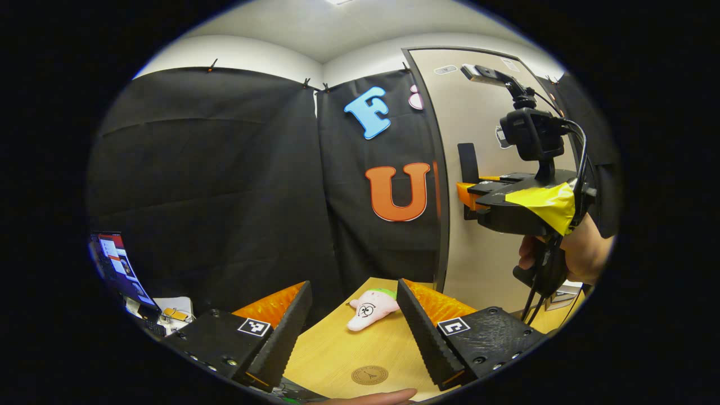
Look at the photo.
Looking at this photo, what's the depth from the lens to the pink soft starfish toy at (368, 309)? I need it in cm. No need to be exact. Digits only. 56
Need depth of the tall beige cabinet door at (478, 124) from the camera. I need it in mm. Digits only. 260
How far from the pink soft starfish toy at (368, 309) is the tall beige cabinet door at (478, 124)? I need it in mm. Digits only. 707
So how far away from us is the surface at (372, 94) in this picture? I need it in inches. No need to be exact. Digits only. 33
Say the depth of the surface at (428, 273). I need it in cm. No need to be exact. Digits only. 84
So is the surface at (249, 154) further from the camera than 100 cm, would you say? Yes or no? No
